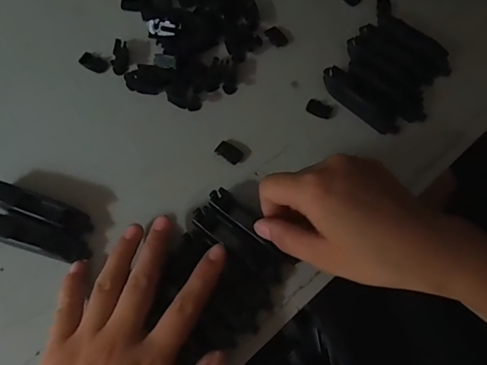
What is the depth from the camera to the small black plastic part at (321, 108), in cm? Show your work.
Edge pixels: (307, 103), (331, 115)
Physical size across the line of sight ≈ 2.3 cm
Size in pixels = sqrt((331 - 307)^2 + (115 - 103)^2) = 27 px
Focal length ≈ 410 px
Distance from the camera = focal length * physical size / size in pixels = 410 * 2.3 / 27 = 34.9 cm
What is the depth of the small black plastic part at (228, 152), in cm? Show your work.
Edge pixels: (218, 145), (241, 160)
Physical size across the line of sight ≈ 2.2 cm
Size in pixels = sqrt((241 - 218)^2 + (160 - 145)^2) = 27 px
Distance from the camera = focal length * physical size / size in pixels = 410 * 2.2 / 27 = 33.4 cm
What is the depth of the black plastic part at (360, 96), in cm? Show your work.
Edge pixels: (323, 71), (399, 129)
Physical size across the line of sight ≈ 7.9 cm
Size in pixels = sqrt((399 - 323)^2 + (129 - 71)^2) = 96 px
Distance from the camera = focal length * physical size / size in pixels = 410 * 7.9 / 96 = 33.7 cm
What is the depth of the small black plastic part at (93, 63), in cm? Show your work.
Edge pixels: (81, 56), (107, 69)
Physical size across the line of sight ≈ 2.4 cm
Size in pixels = sqrt((107 - 81)^2 + (69 - 56)^2) = 29 px
Distance from the camera = focal length * physical size / size in pixels = 410 * 2.4 / 29 = 33.9 cm
